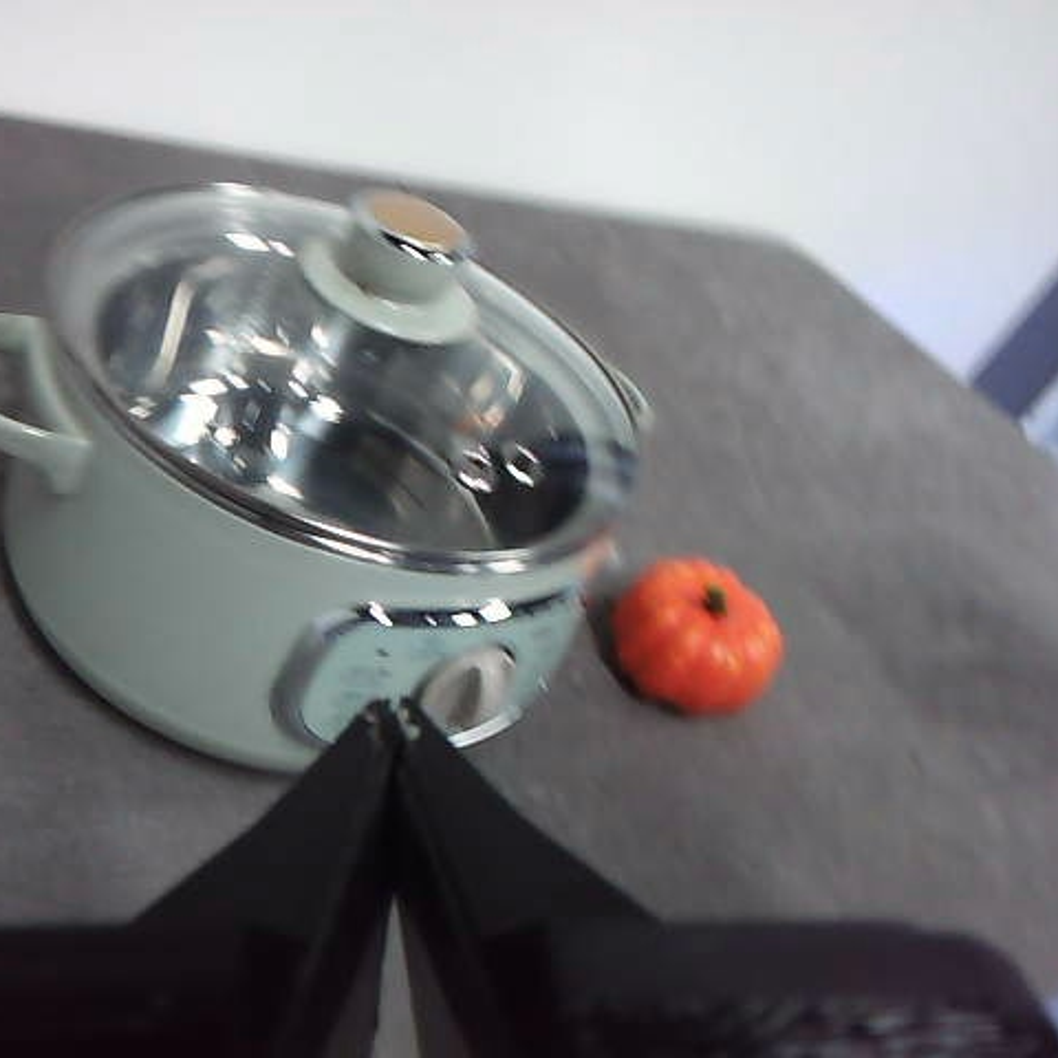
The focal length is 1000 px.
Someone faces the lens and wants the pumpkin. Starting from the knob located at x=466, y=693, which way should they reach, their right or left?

Left.

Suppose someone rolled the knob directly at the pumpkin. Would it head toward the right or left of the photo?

Right.

